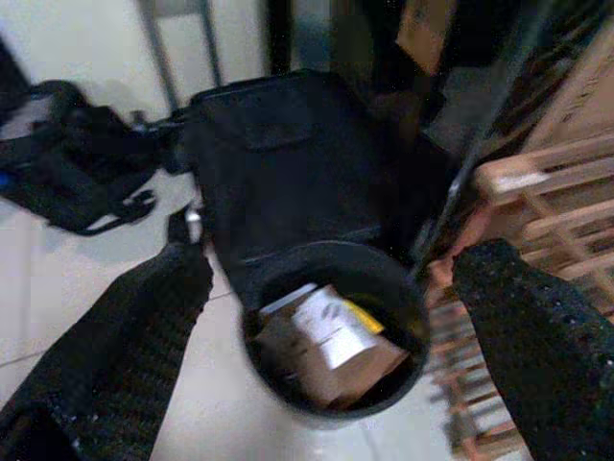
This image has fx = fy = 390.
the camera and the point at (558,380) more than 100 mm apart?
Answer: No
If you stretched a string from the point at (39,297) straight to the point at (558,380), how long would it be in millimeters?
Answer: About 914 mm
Of the point at (395,373) and the point at (532,234), which is a longer way from the camera?
Answer: The point at (395,373)
Report the depth value at the point at (39,297). In millimeters, please.
Answer: About 767 mm
How far does the point at (573,426) lie from the point of view of this shot in millimeters?
Answer: About 63 mm
Could you estimate how far the point at (489,142) is from the camera in millimeters?
Answer: About 361 mm
What depth would a depth sensor at the camera report for the point at (303,303) in millimeters?
Answer: About 574 mm
how far the point at (395,373) from the point at (489,142)
In millimeters, please.
Answer: About 312 mm
